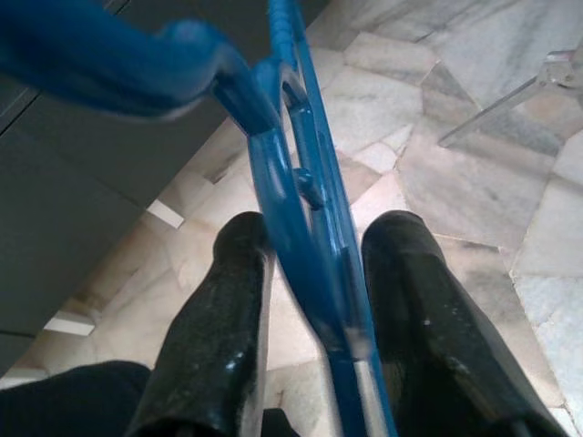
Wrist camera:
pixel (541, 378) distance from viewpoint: 61.6 cm
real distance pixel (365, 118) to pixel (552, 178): 44.2 cm
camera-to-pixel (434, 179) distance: 82.1 cm
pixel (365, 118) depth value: 95.4 cm
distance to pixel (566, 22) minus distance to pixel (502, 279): 16.3 cm
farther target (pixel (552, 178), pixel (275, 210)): pixel (552, 178)
